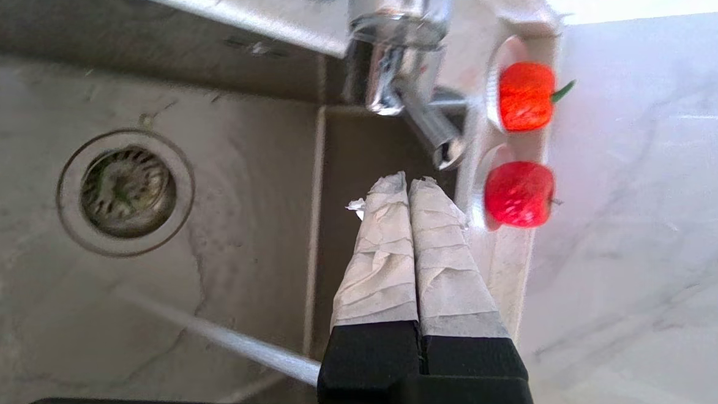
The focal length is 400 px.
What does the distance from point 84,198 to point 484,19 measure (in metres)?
0.424

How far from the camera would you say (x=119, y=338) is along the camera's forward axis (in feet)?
1.337

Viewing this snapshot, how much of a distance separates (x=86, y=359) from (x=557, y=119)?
585mm

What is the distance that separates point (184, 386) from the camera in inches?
18.67

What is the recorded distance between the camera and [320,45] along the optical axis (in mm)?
235

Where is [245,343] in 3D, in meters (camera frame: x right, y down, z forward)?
(-0.156, 0.195, 0.541)

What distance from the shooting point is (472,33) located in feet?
1.262

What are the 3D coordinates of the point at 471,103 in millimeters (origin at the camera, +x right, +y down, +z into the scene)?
(120, -107, 421)

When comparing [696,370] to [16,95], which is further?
[696,370]

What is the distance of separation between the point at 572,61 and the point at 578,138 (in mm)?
93

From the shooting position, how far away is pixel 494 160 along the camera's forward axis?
470mm

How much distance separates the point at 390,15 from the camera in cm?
16.9

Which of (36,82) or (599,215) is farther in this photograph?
(599,215)

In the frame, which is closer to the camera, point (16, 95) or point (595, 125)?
point (16, 95)

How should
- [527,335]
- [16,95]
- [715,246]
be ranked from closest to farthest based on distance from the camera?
[16,95], [715,246], [527,335]

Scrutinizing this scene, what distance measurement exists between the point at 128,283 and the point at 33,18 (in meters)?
0.273

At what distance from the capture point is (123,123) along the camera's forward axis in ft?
1.261

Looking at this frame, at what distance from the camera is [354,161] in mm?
561

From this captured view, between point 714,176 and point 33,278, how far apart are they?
662mm

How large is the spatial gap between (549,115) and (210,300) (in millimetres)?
463

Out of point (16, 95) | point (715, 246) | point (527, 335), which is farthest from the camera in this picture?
point (527, 335)

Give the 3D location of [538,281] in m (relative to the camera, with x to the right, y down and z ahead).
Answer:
(0.238, 0.106, 0.516)

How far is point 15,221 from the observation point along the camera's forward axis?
328 mm
